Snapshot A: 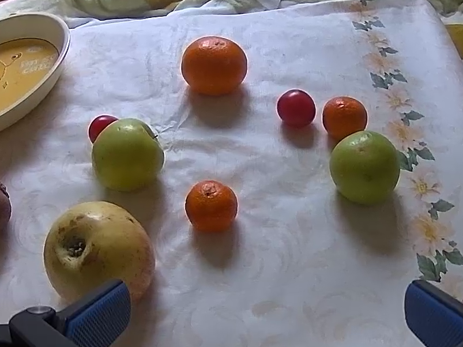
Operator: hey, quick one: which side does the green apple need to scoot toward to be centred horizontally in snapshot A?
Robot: right
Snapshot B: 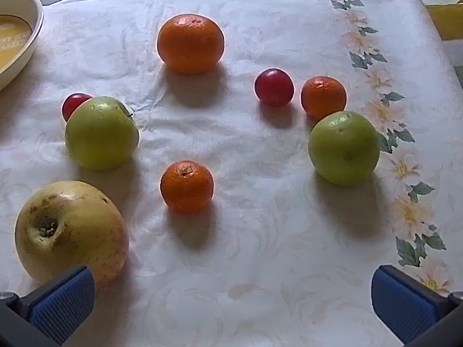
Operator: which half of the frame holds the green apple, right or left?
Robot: left
